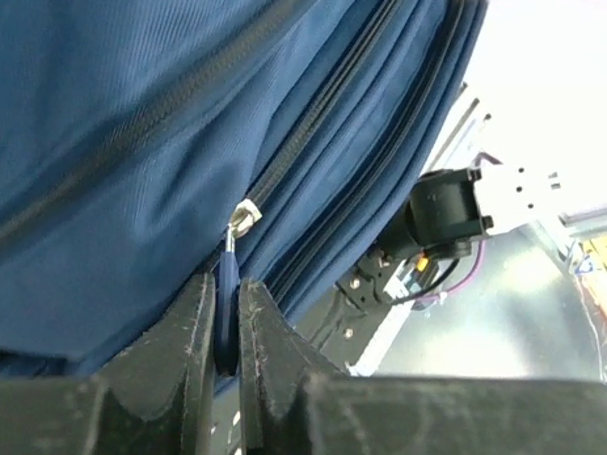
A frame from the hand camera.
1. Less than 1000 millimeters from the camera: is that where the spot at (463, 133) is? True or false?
true
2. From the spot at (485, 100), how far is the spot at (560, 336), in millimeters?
357 millimeters
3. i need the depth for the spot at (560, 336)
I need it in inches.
33.7 inches
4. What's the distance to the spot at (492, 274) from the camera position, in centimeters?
80.3 centimeters
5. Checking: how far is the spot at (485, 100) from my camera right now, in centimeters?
87.7 centimeters
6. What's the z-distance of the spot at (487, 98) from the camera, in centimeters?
87.8 centimeters
